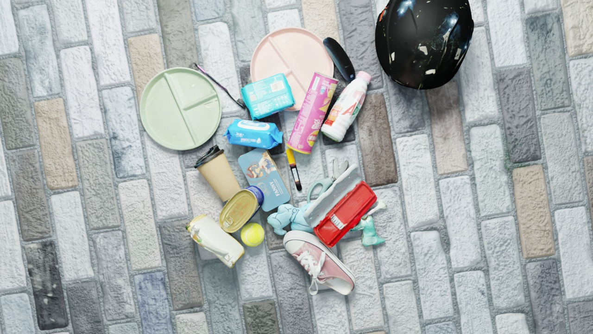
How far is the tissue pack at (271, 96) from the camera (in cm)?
114.0
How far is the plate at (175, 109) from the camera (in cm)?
118.8
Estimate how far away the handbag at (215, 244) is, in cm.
112.3
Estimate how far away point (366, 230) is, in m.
1.163
